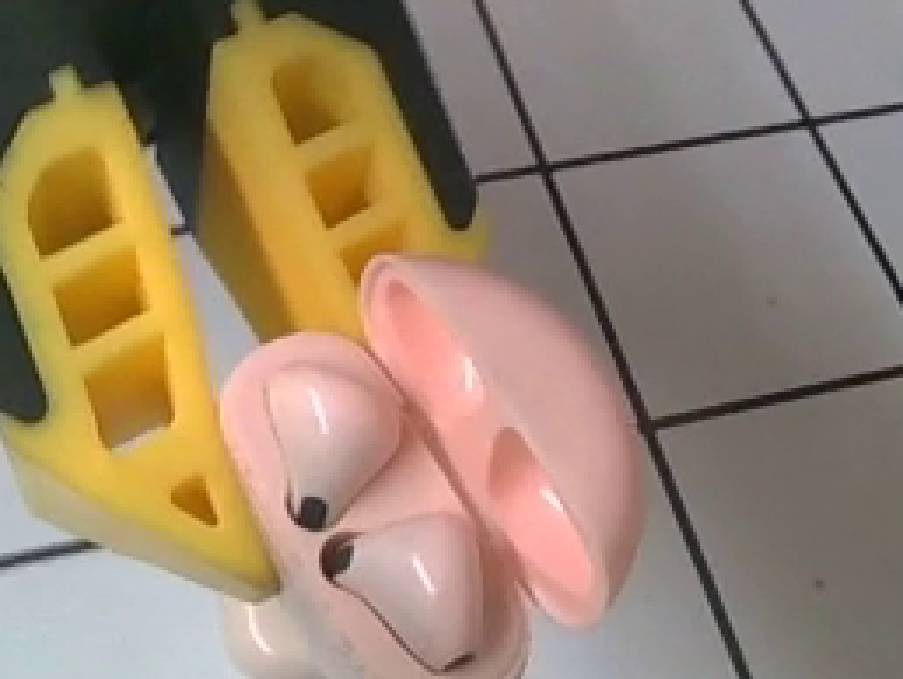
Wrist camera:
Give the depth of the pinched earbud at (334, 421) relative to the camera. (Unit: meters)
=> Roughly 0.153 meters.
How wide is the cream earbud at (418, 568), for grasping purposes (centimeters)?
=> Best guess: 1.5 centimeters.
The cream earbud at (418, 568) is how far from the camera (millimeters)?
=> Estimated at 144 millimeters.
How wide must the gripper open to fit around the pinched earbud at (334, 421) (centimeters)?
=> About 1.4 centimeters across.
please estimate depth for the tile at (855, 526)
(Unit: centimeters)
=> That's 40.5 centimeters.
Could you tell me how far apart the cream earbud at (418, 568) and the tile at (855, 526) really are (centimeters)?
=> Looks like 29.8 centimeters.
